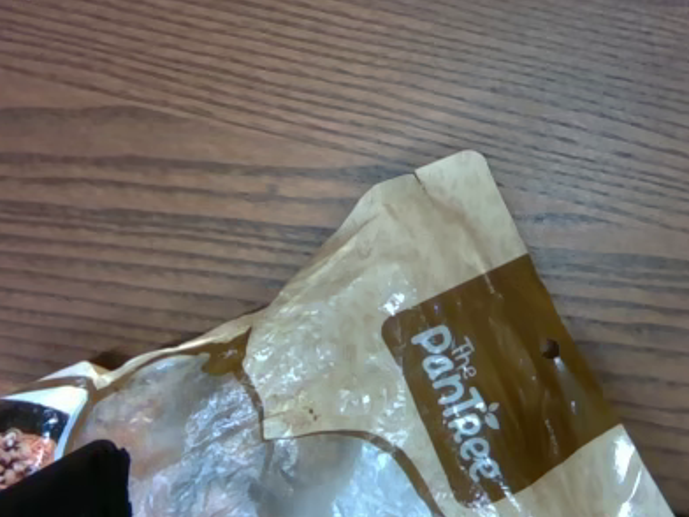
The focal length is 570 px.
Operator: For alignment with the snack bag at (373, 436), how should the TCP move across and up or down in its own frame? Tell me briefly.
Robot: Go 1.9cm left and 6.3cm down.
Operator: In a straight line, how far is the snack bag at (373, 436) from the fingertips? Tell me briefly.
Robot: It measures 10.4cm.
